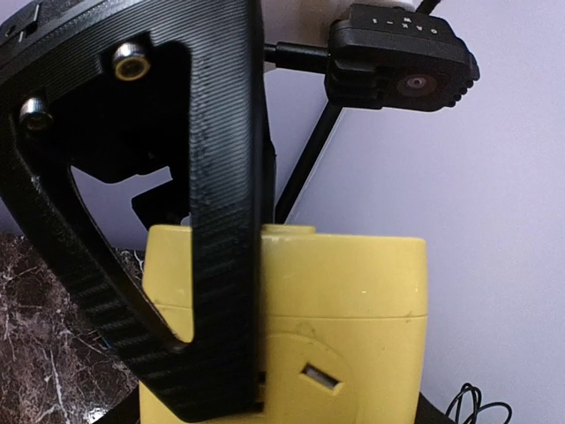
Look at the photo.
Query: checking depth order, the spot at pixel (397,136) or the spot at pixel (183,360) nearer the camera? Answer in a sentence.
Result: The closer one is the spot at pixel (183,360).
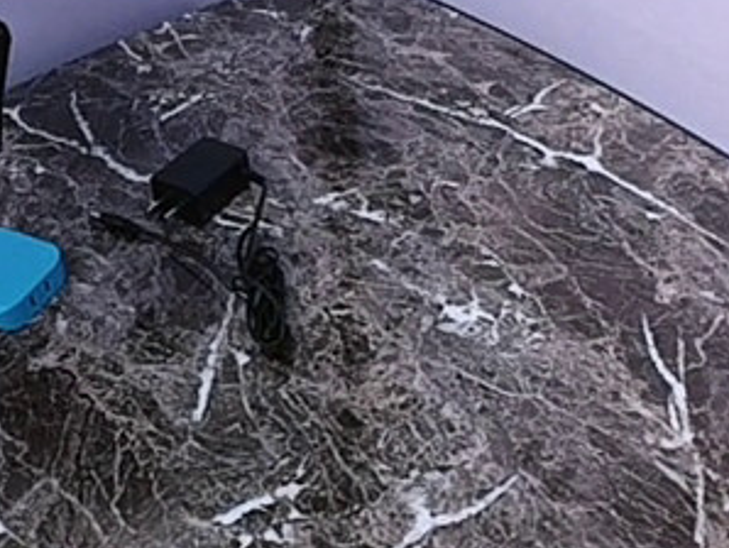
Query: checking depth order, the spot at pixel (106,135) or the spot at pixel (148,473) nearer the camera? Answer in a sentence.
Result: The closer one is the spot at pixel (148,473).
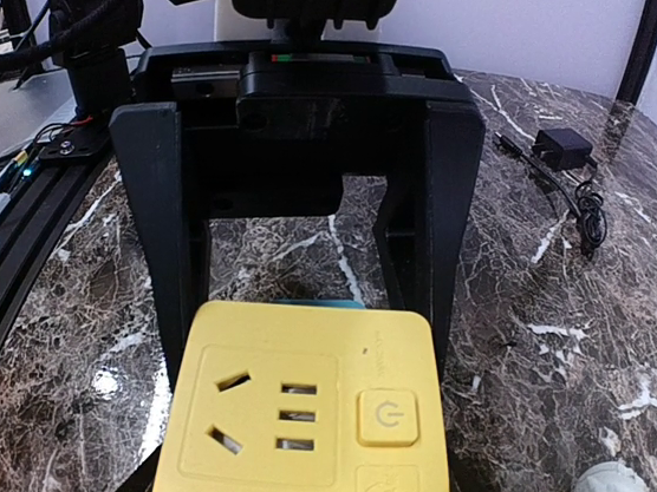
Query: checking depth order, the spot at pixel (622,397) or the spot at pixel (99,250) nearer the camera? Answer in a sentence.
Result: The closer one is the spot at pixel (622,397).
